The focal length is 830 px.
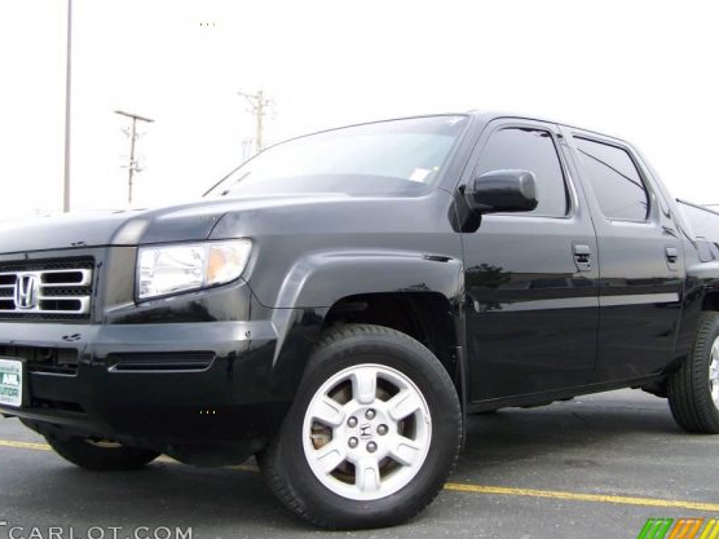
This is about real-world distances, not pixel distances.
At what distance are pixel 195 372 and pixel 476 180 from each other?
1503 millimetres

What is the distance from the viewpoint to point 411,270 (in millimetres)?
3321

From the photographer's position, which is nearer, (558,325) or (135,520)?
(135,520)

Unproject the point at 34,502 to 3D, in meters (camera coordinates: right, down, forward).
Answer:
(-1.42, 1.02, 3.61)

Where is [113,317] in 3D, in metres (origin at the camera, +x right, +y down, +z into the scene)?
(-0.86, 0.17, 2.89)

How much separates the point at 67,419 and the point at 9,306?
68 cm

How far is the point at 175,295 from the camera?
9.51ft

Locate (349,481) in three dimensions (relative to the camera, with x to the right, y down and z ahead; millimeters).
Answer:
(-37, 813, 3165)

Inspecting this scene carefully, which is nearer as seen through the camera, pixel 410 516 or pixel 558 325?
pixel 410 516

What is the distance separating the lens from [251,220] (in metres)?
3.00

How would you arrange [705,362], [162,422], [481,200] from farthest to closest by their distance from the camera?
[705,362] → [481,200] → [162,422]

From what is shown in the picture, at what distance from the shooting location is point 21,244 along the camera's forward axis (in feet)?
11.0

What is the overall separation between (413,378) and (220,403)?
0.79 meters

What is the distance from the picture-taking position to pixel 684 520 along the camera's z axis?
10.8 feet

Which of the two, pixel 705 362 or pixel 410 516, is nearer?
pixel 410 516

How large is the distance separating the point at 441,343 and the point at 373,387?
0.49m

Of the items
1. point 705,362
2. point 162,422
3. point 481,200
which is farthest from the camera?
point 705,362

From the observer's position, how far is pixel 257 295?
9.57ft

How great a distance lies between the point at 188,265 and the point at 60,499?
1.46m

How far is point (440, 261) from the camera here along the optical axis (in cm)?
344

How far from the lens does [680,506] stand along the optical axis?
11.5 feet

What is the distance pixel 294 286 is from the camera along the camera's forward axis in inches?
117

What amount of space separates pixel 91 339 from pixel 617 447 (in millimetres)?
3304
